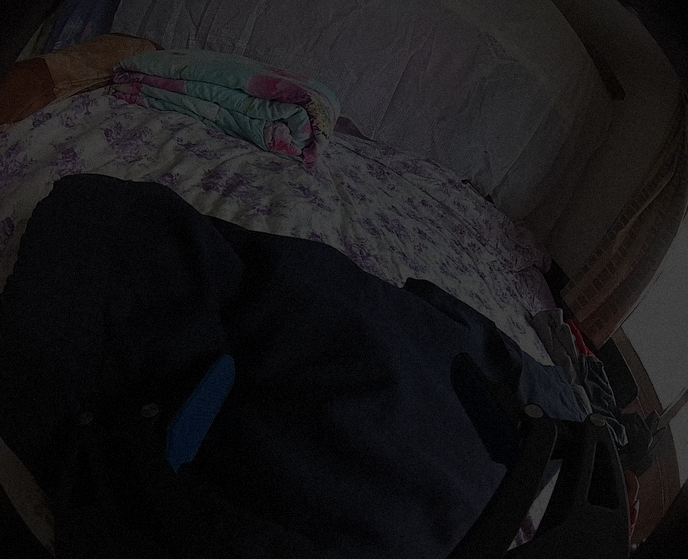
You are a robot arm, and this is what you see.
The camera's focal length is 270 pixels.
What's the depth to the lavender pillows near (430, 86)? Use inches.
roughly 23.8 in
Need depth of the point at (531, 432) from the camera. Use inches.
roughly 2.1 in
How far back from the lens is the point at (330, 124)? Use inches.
roughly 14.3 in
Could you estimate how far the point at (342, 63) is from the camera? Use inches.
roughly 22.1 in
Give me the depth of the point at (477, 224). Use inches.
roughly 29.4 in
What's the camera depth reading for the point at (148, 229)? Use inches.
roughly 3.4 in
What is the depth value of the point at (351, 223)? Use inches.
roughly 13.3 in
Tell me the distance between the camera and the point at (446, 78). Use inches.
roughly 22.9 in
